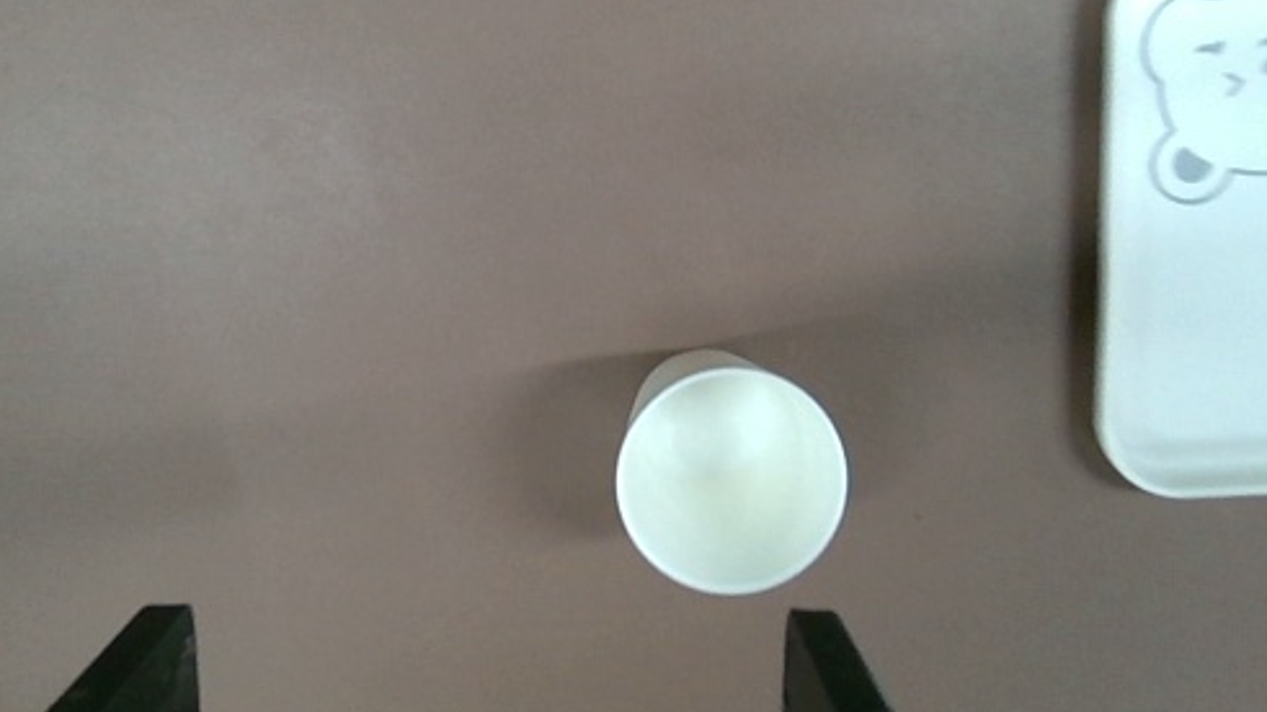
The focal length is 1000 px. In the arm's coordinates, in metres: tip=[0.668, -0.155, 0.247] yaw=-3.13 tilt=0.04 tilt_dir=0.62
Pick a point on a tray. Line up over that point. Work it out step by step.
Tray: at (1245, 300)
Going straight down, the gripper lands at: (547, 368)
Error right in the image ≈ 0.279 m
Error up in the image ≈ 0.026 m
Image right, in the arm's axes = (cos(yaw), sin(yaw)) = (cos(-3.13), sin(-3.13)) = (-1.000, -0.012)
Image up, in the arm's axes = (-sin(yaw), cos(yaw)) = (0.012, -1.000)
Move = error right × image right + error up × image up = 0.279 × (-1.000, -0.012) + 0.026 × (0.012, -1.000) = (-0.279, -0.029) m
New position = tip + move = (0.668, -0.155) + (-0.279, -0.029) = (0.389, -0.184) m
Distance to move = √((-0.279)² + (-0.029)²) = 0.281 m
Already lined up (within 0.02 m)? 0.281 ≥ 0.02, so no
